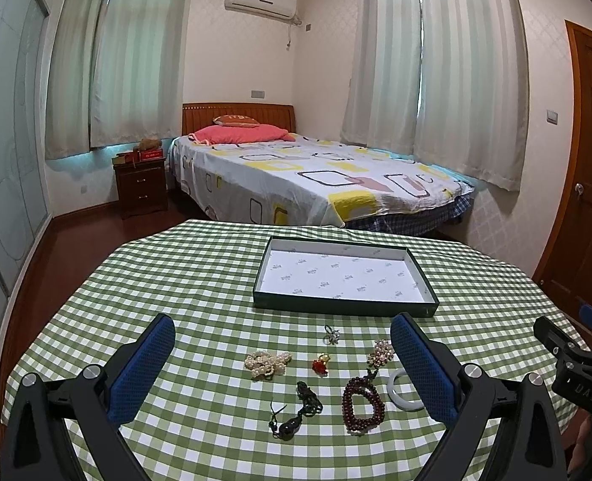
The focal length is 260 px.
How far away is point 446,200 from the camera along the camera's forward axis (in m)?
1.331

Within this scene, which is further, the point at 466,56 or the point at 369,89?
the point at 369,89

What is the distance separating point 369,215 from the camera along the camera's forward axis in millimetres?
886

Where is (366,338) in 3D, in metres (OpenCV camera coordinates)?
(0.110, 0.151, 0.377)

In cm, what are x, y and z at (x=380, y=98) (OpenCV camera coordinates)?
(72.6, -119.1, 188.4)

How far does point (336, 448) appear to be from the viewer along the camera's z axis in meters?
0.216

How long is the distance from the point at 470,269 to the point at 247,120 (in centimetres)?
224.1

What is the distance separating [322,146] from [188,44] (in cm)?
171.6

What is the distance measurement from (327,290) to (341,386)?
0.683 feet

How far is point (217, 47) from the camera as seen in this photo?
2074mm

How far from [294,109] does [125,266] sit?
295.8 centimetres

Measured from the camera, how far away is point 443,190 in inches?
52.85

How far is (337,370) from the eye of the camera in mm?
321

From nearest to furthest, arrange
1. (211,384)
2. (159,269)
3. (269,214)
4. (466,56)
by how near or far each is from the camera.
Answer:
(211,384) → (159,269) → (269,214) → (466,56)

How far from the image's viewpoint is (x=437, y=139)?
163.5 cm

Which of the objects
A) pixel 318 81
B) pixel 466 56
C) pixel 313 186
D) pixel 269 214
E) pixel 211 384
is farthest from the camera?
pixel 318 81

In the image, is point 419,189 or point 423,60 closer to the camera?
point 419,189

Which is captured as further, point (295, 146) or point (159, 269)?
point (295, 146)

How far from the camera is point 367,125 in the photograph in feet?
6.971

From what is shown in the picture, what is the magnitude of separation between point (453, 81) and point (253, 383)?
2067mm

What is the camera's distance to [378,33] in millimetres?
1627

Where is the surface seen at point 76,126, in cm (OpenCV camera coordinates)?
(-184.3, -97.7, 145.5)

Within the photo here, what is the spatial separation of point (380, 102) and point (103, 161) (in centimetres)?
252.4
